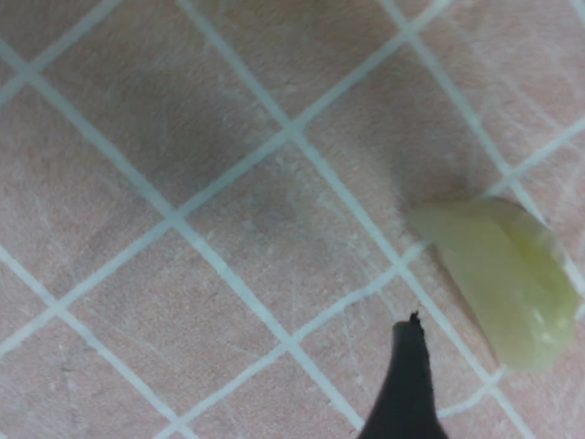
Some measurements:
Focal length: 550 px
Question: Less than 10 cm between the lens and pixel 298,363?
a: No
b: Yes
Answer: a

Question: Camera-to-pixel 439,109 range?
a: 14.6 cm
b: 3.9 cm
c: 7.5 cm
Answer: a

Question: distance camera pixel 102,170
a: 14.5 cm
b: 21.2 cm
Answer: a

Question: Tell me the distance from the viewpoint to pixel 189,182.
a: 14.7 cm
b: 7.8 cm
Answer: a

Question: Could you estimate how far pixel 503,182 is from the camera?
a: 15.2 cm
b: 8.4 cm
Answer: a

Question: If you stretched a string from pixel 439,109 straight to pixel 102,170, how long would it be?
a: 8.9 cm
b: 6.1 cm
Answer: a

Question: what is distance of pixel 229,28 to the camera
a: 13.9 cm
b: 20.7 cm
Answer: a

